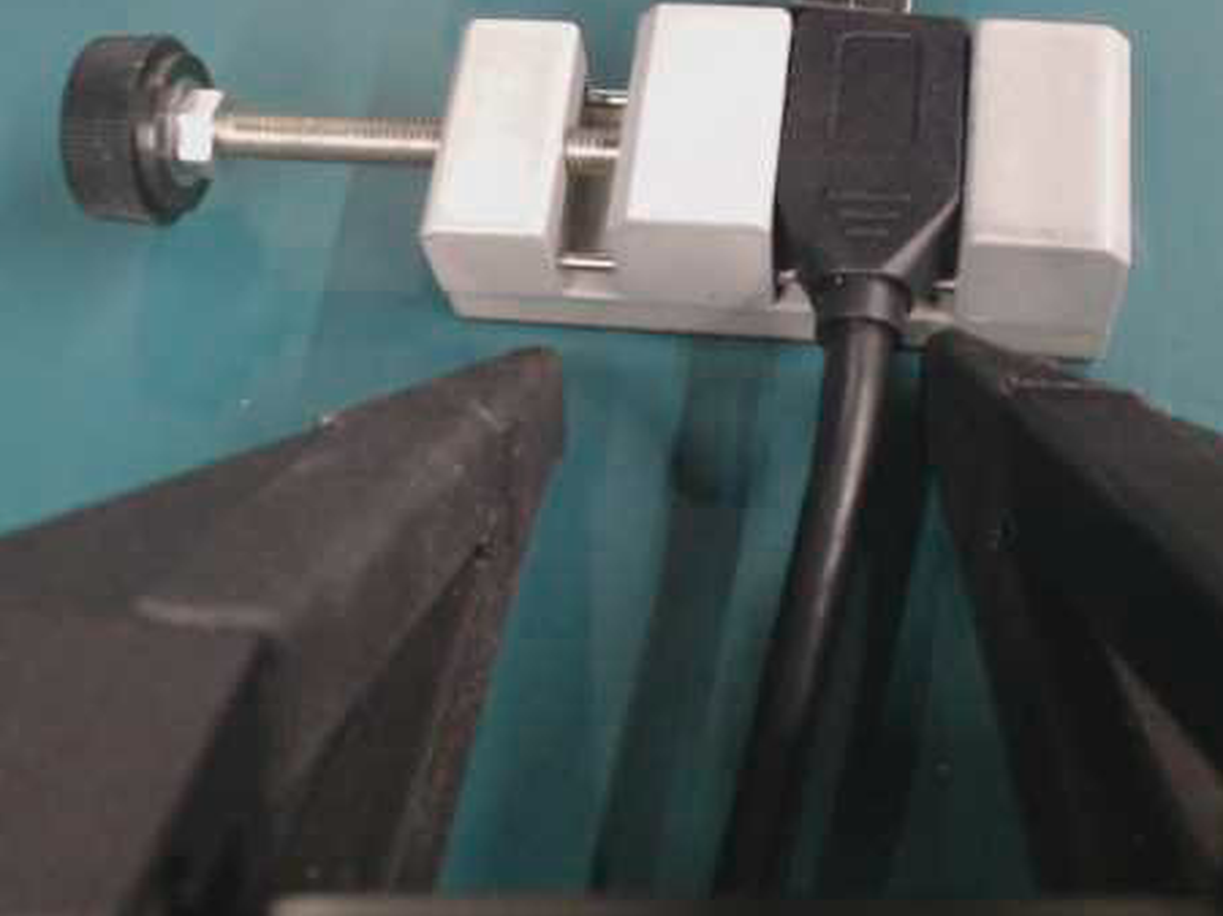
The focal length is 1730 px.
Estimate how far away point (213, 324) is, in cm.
16.8
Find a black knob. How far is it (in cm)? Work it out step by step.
Pixel: (129, 80)
Opposite edges: (132, 220), (137, 36)
Span in pixels = √((137 - 132)² + (220 - 36)²) = 184 px
Physical span ≈ 1.7 cm
Distance from the camera = focal length × physical span / span in pixels = 1730 × 1.7 / 184 = 16.0 cm
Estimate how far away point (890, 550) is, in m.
0.149
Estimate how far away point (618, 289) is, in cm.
15.5
